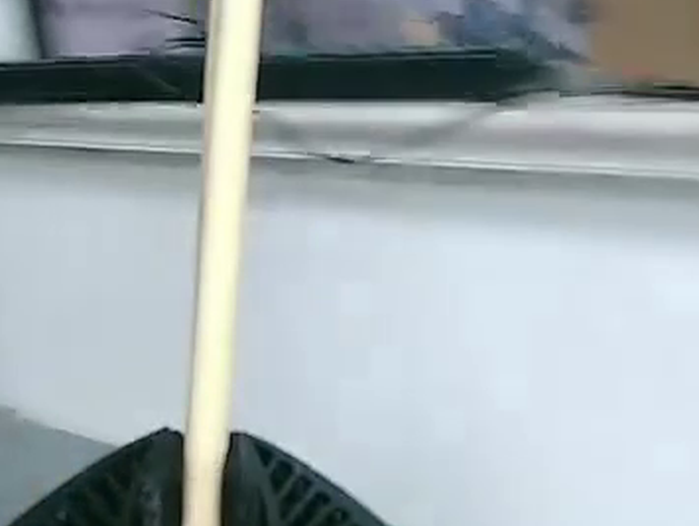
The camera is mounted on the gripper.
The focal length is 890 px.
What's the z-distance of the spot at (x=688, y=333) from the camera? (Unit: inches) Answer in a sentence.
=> The spot at (x=688, y=333) appears at a camera distance of 17in.
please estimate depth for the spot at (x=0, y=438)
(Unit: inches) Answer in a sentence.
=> From the look of it, the spot at (x=0, y=438) is 27in from the camera.
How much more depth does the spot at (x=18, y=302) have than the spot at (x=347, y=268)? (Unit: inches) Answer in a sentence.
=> The spot at (x=18, y=302) is farther from the camera than the spot at (x=347, y=268) by 7in.
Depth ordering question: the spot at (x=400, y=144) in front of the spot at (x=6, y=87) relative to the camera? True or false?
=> True.
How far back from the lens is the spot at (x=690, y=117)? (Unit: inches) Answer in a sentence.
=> The z-distance from the camera to the spot at (x=690, y=117) is 15in.
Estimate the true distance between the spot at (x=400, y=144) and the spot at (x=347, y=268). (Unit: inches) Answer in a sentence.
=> Taking depth into account, the spot at (x=400, y=144) and the spot at (x=347, y=268) are 4in apart.
